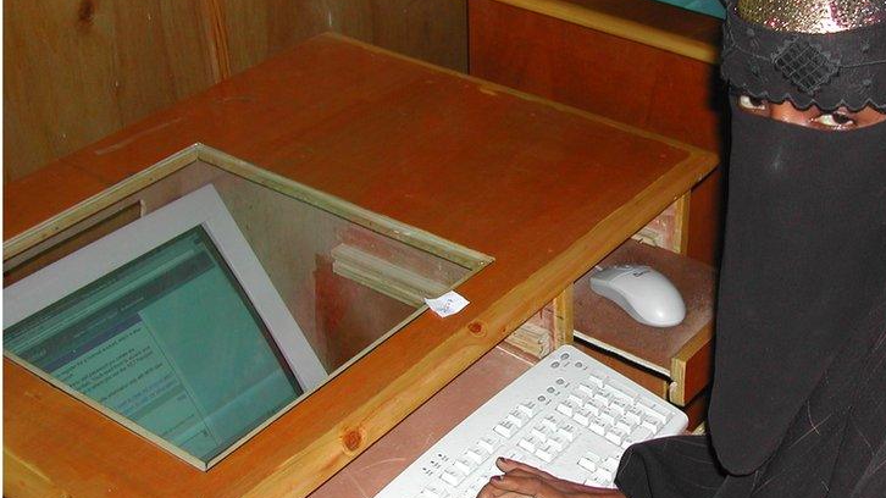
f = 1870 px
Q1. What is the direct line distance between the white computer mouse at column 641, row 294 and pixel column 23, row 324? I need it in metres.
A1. 0.62 m

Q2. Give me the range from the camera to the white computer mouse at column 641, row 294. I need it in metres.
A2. 1.96 m

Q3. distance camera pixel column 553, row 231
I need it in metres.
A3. 1.90 m

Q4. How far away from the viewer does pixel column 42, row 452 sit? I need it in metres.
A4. 1.64 m

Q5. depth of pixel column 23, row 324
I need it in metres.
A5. 1.78 m

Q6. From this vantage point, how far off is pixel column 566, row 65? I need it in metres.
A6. 2.35 m

